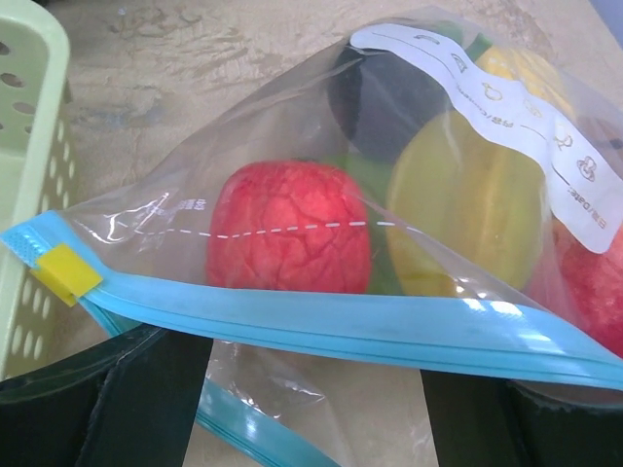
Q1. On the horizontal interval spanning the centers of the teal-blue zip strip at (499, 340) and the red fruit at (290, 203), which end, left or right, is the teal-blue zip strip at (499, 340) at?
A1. Right

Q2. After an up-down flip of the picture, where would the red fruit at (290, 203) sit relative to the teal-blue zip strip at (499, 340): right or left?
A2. Left

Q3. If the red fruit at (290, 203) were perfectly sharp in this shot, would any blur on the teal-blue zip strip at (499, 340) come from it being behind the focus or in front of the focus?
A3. In front of the focus

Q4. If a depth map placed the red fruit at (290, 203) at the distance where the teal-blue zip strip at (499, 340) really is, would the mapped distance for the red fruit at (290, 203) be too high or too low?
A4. Too low

